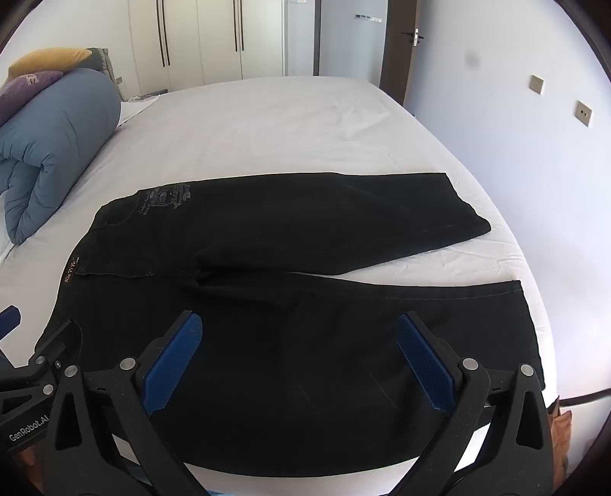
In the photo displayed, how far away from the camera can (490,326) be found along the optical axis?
35.6 centimetres

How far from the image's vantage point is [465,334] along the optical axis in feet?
1.15

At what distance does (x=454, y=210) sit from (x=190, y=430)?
2.502ft

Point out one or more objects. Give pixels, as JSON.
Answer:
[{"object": "bed", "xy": [267, 125]}]

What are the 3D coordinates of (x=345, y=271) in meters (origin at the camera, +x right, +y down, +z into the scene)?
(0.076, 0.044, 0.438)

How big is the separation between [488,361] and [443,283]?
19.3 centimetres

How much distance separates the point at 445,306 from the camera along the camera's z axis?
0.39 metres

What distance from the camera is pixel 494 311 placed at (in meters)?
0.38

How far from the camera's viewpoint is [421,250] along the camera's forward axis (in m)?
0.47

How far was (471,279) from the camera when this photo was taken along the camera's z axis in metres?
0.43

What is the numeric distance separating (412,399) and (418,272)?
24.6 cm

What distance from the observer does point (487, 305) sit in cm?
38.6

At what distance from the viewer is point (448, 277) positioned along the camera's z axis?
16.91 inches

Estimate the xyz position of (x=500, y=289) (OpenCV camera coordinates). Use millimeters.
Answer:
(457, 92, 406)
